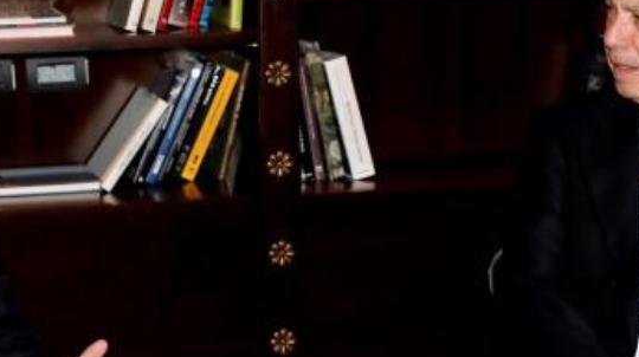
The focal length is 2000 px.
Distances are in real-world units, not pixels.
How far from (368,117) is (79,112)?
0.68 meters

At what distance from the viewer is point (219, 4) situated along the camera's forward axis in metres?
4.34

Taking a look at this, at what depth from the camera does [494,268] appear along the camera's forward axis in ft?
11.1

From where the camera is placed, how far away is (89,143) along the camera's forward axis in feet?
15.0

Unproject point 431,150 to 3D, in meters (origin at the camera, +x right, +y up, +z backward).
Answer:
(0.26, 0.07, -4.76)

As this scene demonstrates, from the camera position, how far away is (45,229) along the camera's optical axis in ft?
13.8

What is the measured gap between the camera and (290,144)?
4270 mm

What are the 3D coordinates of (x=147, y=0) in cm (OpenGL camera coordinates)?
(-37, 38, -427)

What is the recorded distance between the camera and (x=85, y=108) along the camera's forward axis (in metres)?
4.55

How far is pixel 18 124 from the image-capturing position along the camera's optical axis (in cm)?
453

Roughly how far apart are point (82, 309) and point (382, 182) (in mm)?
718

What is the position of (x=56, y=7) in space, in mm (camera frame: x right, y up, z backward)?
(-592, 385, -4483)

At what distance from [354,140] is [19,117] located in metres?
0.77

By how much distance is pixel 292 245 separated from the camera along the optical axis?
4.29 meters

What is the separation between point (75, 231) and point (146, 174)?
245 mm

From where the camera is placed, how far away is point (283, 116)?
14.0 feet
